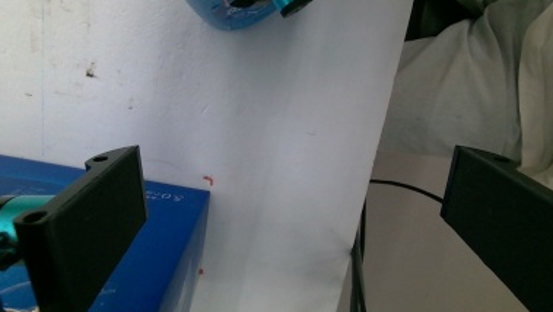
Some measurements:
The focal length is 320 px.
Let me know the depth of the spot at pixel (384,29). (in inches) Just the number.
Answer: 10.3
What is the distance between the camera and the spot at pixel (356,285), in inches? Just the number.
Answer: 11.4
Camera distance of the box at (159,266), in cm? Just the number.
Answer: 17.9
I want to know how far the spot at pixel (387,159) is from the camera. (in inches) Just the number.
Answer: 37.8
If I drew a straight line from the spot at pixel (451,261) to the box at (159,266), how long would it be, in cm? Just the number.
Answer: 112.9
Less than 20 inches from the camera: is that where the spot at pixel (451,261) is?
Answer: no
